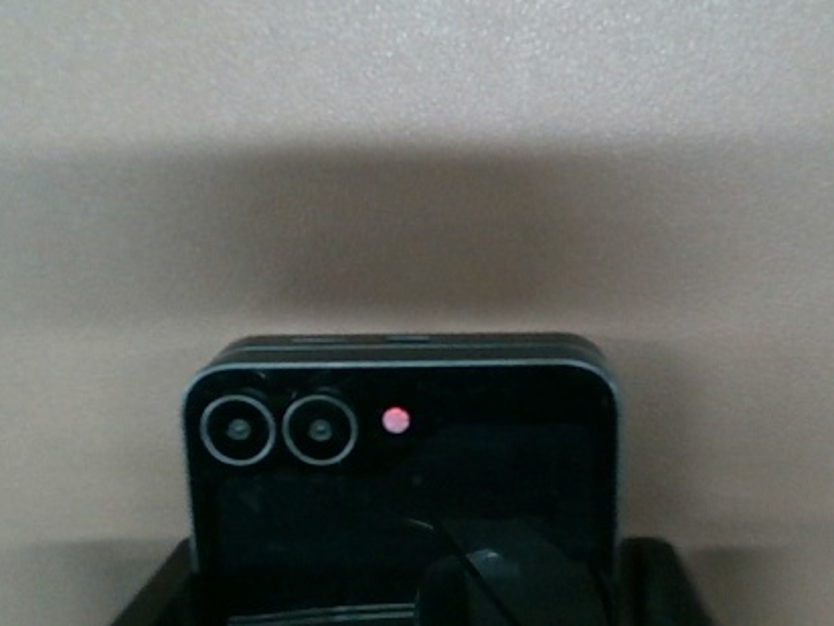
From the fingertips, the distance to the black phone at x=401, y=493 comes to 47 mm.
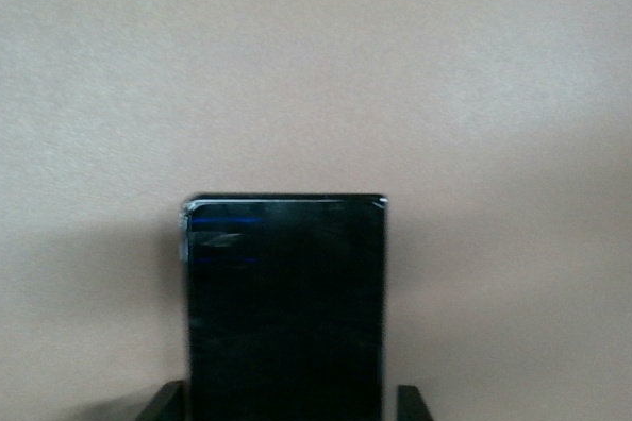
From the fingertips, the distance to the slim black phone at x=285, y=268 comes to 63 mm.
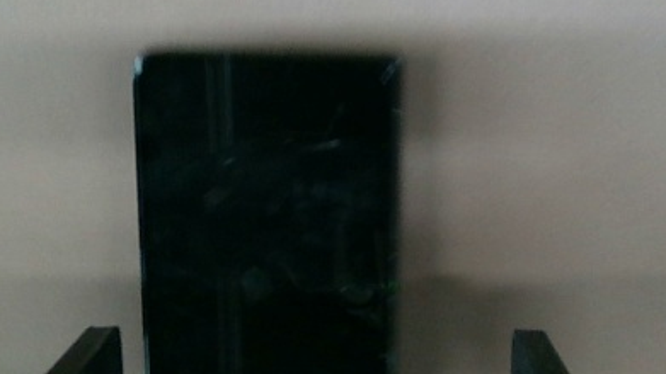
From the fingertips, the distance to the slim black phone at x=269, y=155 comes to 49 mm.
